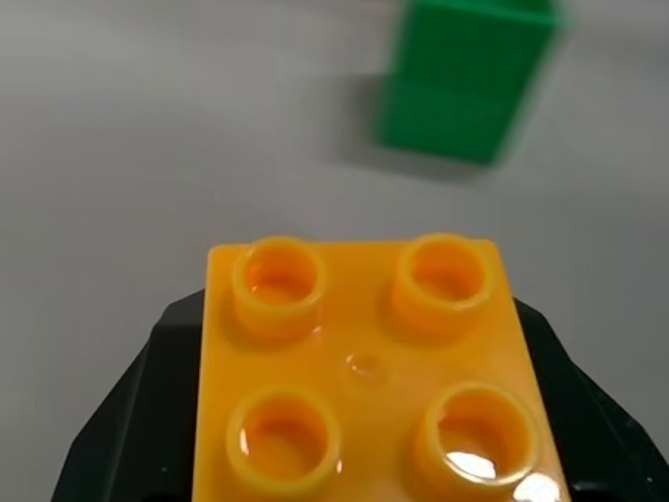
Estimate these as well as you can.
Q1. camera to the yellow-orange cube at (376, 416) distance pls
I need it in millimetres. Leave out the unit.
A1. 61

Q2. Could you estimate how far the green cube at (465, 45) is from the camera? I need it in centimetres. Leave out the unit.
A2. 12.6

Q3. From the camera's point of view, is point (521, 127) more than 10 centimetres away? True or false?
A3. True

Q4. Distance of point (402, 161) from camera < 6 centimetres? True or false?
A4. False

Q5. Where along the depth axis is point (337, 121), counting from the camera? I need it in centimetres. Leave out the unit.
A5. 15.0

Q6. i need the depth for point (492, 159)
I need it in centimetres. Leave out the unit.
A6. 14.6

